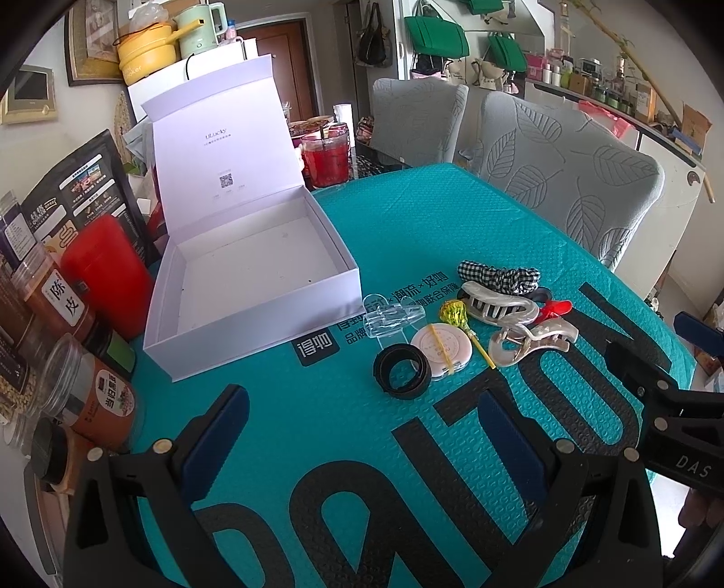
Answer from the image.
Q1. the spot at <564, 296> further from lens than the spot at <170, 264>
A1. No.

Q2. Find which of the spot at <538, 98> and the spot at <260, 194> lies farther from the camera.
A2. The spot at <538, 98>.

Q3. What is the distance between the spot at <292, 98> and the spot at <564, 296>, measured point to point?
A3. 4012 mm.

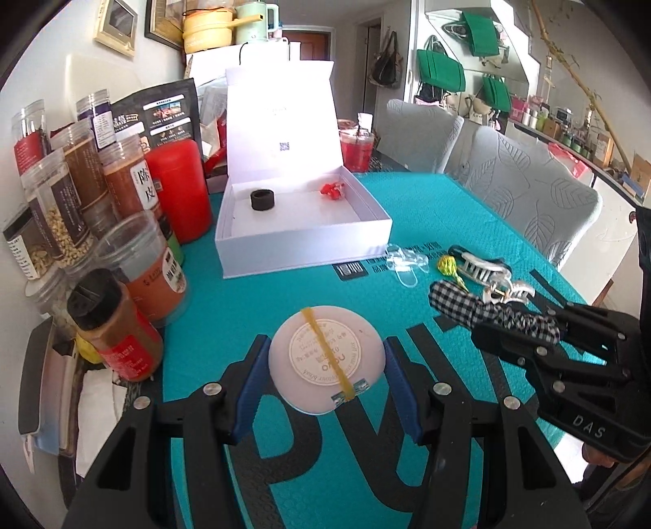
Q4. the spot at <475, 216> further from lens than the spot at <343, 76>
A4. No.

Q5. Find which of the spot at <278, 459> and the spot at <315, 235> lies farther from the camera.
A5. The spot at <315, 235>.

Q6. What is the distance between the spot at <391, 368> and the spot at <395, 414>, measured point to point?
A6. 116 mm.

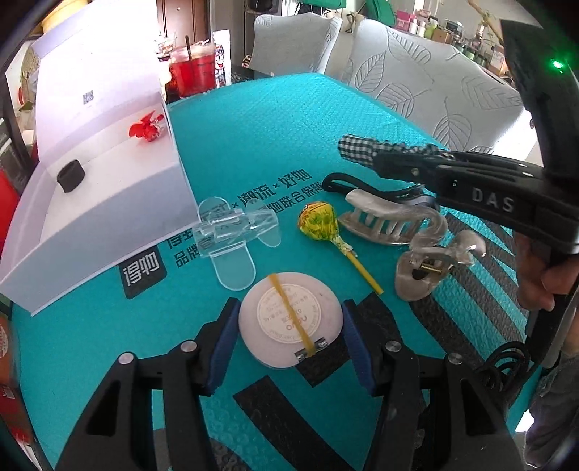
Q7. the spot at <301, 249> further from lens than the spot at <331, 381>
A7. Yes.

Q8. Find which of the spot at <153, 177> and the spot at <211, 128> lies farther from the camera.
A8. The spot at <211, 128>.

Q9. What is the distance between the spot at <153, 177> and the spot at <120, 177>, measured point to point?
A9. 136 mm.

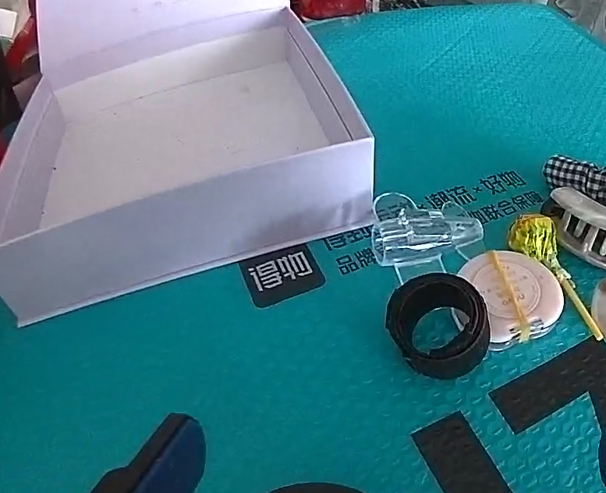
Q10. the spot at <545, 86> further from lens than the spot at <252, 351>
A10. Yes.

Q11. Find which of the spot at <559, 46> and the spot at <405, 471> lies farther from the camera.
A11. The spot at <559, 46>.

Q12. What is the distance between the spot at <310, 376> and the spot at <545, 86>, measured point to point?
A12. 313 mm.

